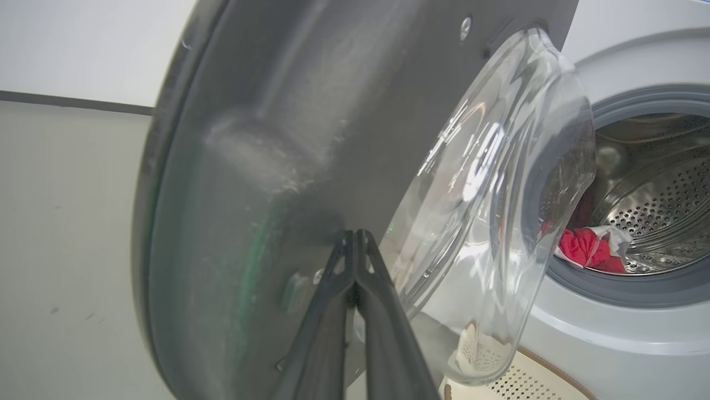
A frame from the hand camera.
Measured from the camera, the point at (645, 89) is 13.2 in away.
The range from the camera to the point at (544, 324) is 20.3 in.
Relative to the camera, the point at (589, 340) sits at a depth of 18.8 in.
